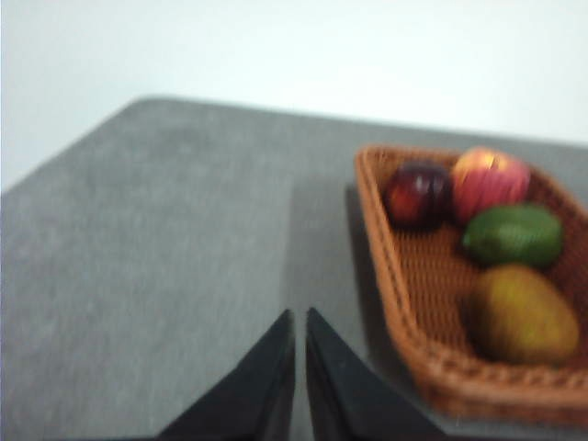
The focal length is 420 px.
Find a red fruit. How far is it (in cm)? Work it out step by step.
Pixel: (489, 183)
Opposite edges: (453, 191), (524, 164)
Span in pixels = √((524 - 453)² + (191 - 164)²) = 76 px
Physical span ≈ 7.1 cm
Distance from the camera = focal length · physical span / span in pixels = 420 · 7.1 / 76 = 39.2 cm
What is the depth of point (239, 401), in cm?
7.7
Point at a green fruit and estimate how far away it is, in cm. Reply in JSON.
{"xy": [514, 235], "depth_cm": 32.5}
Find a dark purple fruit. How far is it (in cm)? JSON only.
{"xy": [417, 194], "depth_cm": 36.3}
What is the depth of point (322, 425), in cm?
9.5
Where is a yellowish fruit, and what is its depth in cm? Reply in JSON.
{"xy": [521, 314], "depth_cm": 24.4}
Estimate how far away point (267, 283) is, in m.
0.320
